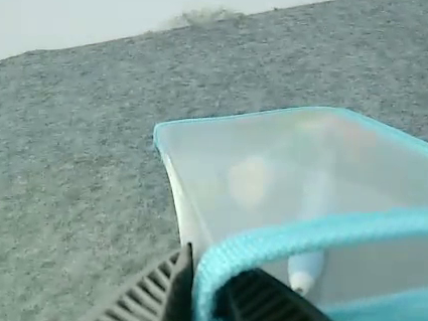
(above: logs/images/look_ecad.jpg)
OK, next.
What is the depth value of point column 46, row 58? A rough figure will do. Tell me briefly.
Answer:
38 cm from the camera.
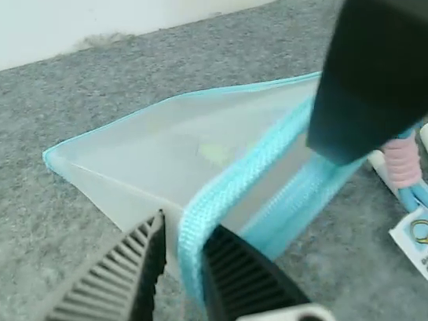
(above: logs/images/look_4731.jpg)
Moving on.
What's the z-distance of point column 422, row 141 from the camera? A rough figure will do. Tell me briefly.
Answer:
Looks like 25 cm.
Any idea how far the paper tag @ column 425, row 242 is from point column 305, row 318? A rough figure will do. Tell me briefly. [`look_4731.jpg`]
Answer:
About 16 cm.
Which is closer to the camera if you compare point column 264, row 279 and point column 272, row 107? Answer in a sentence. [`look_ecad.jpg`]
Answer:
Point column 264, row 279 is closest.
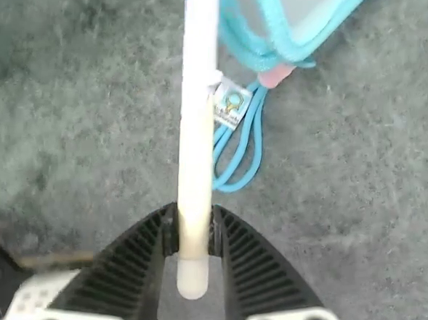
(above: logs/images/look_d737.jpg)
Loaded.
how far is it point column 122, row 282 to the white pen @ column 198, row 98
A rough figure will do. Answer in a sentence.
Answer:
The distance is about 7 cm.
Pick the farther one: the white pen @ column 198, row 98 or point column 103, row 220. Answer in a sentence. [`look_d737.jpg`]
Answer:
That would be point column 103, row 220.
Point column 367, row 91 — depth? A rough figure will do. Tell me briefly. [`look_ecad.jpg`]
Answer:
Depth: 30 cm.
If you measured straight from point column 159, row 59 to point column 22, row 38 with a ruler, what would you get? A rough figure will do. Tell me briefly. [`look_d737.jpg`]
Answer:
Approximately 9 cm.
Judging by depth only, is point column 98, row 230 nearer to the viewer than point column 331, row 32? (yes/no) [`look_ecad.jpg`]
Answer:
Yes.
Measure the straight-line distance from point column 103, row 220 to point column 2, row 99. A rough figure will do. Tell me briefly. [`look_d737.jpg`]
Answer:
roughly 11 cm
